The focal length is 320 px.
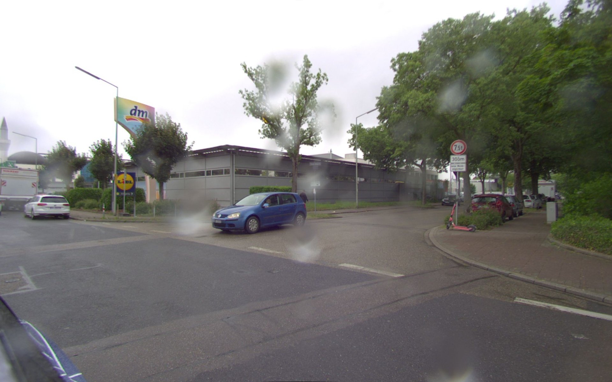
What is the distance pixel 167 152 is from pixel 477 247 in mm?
19240

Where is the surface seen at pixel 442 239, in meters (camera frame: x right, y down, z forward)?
(4.44, 1.53, 9.99)

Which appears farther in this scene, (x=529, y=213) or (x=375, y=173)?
(x=375, y=173)

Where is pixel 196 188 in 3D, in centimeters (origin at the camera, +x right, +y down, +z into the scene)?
(-972, -16, 2949)

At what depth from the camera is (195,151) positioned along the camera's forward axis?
2685 cm

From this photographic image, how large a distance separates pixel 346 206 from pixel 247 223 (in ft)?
62.2

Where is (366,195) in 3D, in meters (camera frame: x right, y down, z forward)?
(8.59, 0.76, 41.79)

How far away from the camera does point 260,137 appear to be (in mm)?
21102

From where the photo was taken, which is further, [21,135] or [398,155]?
[21,135]

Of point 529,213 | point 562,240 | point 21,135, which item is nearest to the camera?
point 562,240

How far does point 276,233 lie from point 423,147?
22.6 meters

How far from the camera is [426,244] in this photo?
921 cm

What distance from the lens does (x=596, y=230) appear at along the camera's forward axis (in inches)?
291

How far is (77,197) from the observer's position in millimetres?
31819

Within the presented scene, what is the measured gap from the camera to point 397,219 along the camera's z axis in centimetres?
1753

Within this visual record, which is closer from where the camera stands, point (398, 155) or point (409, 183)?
point (398, 155)

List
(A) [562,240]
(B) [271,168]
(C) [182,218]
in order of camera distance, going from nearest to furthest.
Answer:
(A) [562,240] < (C) [182,218] < (B) [271,168]

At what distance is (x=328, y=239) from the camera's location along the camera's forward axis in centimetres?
984

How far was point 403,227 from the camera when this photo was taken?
1339 cm

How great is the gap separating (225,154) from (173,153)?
518 cm

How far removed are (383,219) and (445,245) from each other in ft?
25.5

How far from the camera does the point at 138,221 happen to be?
673 inches

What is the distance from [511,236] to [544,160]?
3377 centimetres
